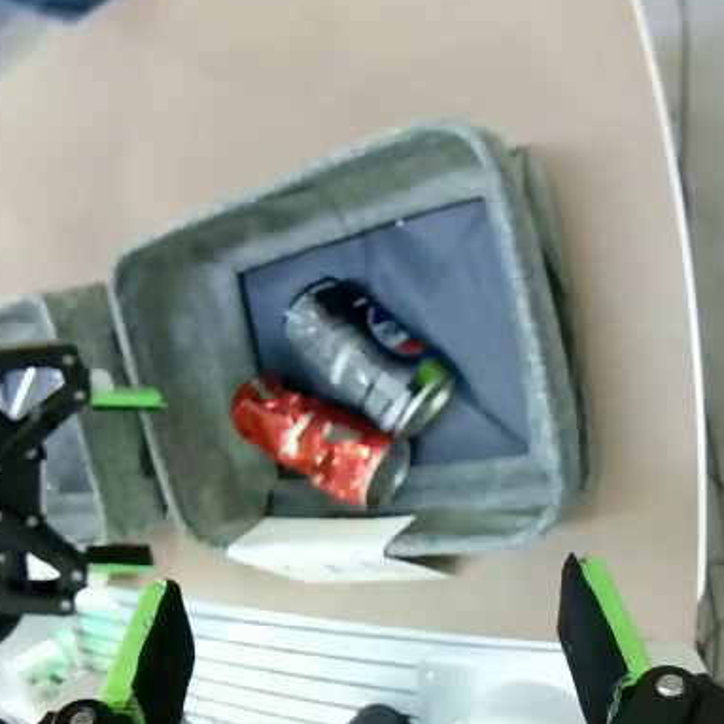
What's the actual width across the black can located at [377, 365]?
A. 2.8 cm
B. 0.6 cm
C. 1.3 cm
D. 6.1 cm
D
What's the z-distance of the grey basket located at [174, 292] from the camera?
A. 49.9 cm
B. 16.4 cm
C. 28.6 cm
A
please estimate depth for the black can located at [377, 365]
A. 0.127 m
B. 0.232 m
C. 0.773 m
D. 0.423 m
D
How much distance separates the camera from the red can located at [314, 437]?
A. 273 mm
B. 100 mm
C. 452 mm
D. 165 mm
C
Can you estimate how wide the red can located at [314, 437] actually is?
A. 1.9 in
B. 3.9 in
A
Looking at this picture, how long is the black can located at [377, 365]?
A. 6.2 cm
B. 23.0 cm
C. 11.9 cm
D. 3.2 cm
C
